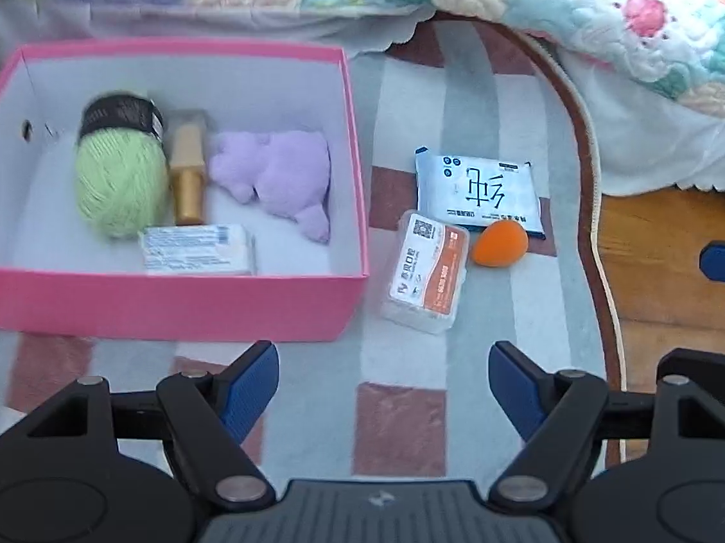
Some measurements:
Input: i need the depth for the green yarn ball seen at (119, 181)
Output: ~12.2 in
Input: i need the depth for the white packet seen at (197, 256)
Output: ~13.2 in
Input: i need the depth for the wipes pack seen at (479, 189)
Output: ~17.4 in
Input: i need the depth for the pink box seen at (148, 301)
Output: ~10.3 in
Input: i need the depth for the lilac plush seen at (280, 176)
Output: ~14.8 in
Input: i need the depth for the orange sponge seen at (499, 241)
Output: ~15.9 in
